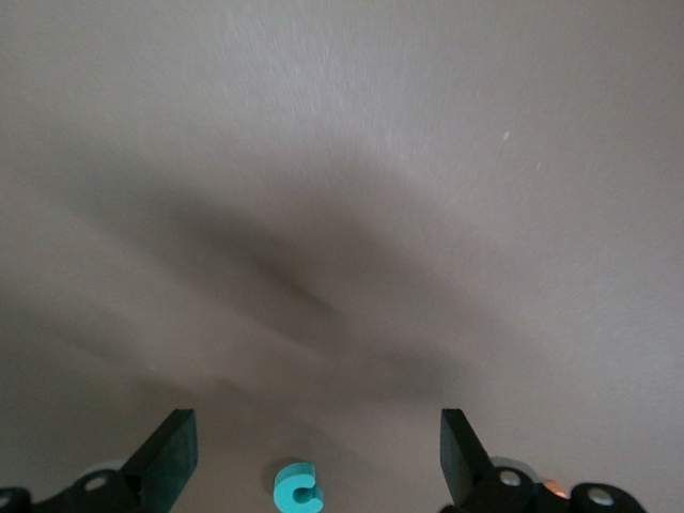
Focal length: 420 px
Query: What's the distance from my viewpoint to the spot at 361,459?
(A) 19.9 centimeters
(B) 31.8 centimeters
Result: A
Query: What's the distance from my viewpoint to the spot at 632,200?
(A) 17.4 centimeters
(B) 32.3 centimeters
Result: A
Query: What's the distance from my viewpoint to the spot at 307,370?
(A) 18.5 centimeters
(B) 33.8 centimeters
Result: A
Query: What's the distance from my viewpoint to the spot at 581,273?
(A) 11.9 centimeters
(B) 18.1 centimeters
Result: B
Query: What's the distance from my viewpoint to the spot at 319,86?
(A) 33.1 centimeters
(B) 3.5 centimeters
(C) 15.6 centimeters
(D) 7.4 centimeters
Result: C
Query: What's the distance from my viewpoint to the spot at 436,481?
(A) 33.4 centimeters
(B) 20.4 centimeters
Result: B
